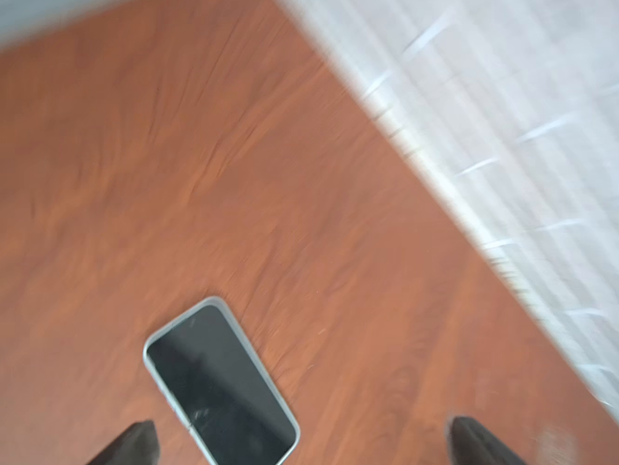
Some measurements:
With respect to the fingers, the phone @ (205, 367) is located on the left.
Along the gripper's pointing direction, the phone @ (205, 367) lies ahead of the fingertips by 13.6 centimetres.
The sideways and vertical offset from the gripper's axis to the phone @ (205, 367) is 8.6 centimetres left and 11.7 centimetres down.
